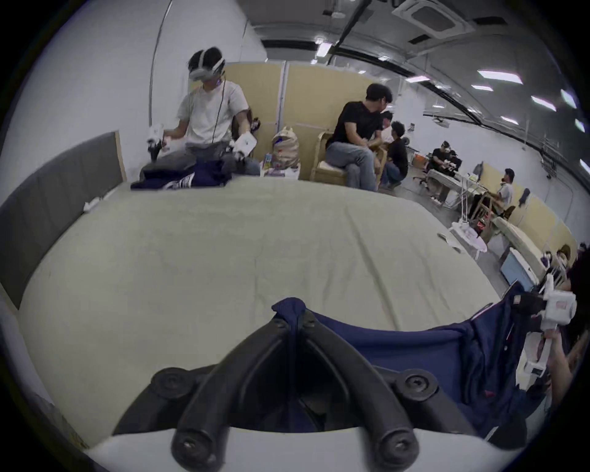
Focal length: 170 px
Estimate, in the real 3D scene, the distance from the surface at (444,183) to the surface at (416,348). Use metres. 4.082
Give me the depth of the surface at (228,123). Use metres. 0.988
How far does the camera sit from the surface at (444,183)? Use metres. 2.703
Which is nearer to us in this shot, the surface at (347,202) or the surface at (185,129)? surface at (347,202)
Tell me the distance between the camera and the surface at (416,348). Use metres. 0.226
Is the surface at (322,202) nearer to the camera than the surface at (213,143), or the other way round? surface at (322,202)
What's the 3D distance the surface at (322,202) to the surface at (213,143)? Use metres. 0.874
